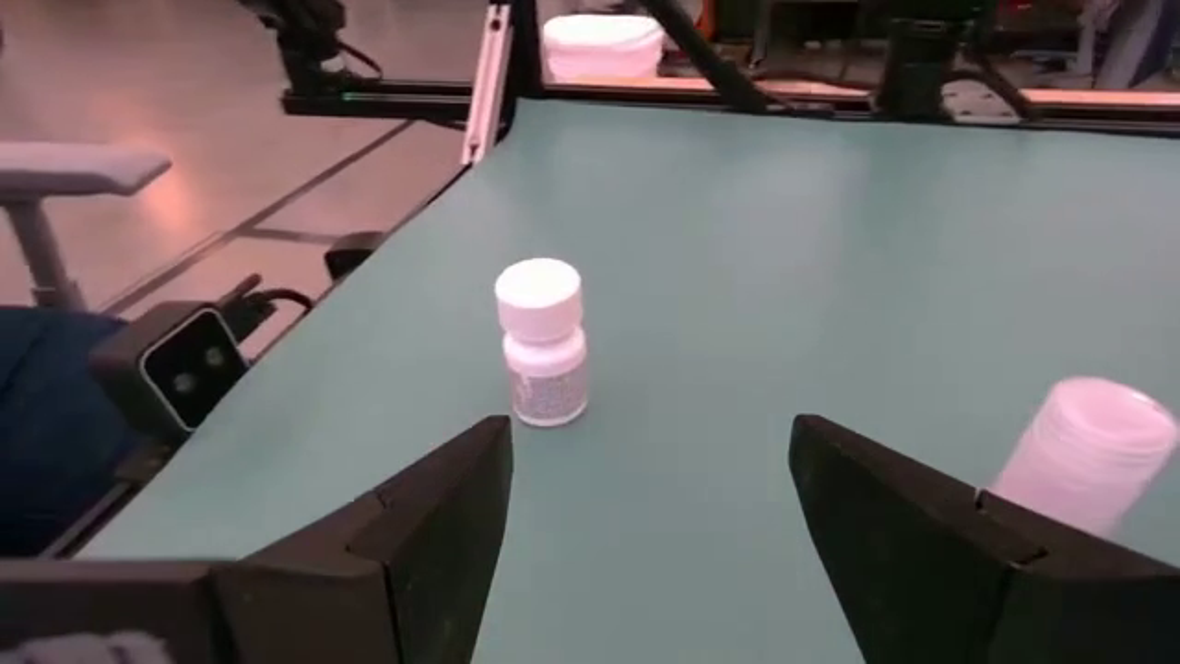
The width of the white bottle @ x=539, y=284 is 33 mm.
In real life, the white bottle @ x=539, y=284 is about 72 mm long.
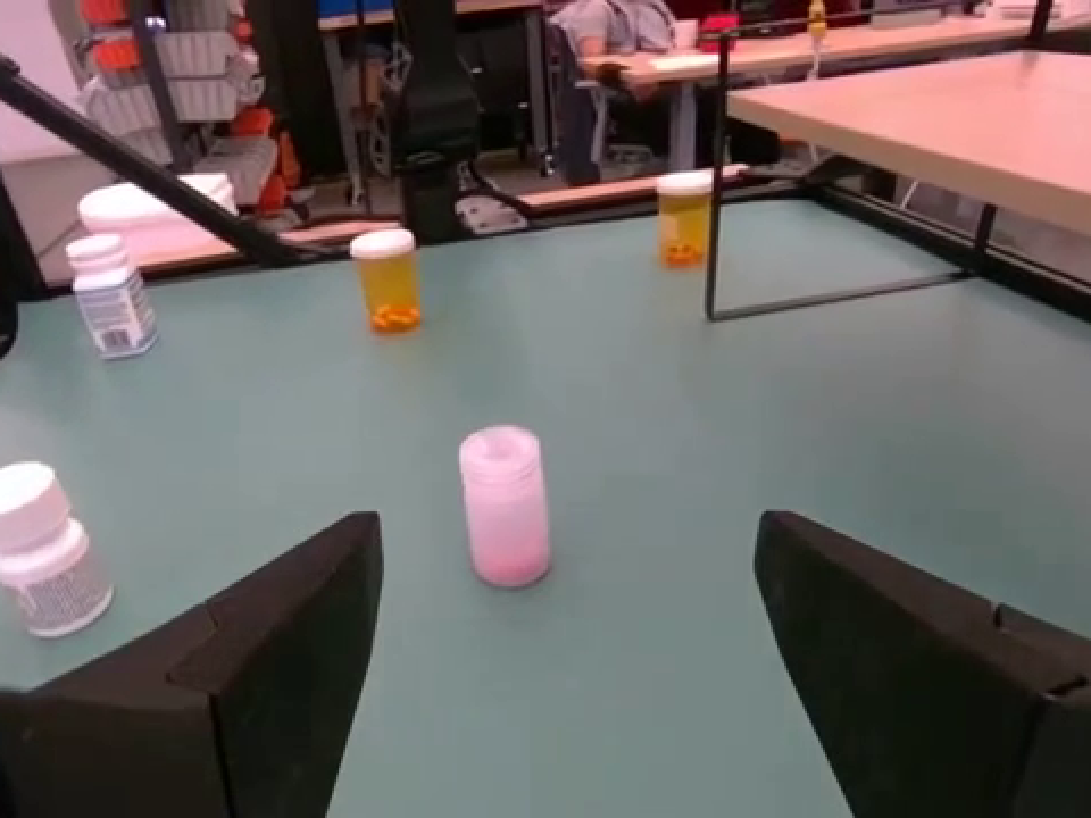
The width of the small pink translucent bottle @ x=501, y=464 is 30 mm.
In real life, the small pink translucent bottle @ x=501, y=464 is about 65 mm long.
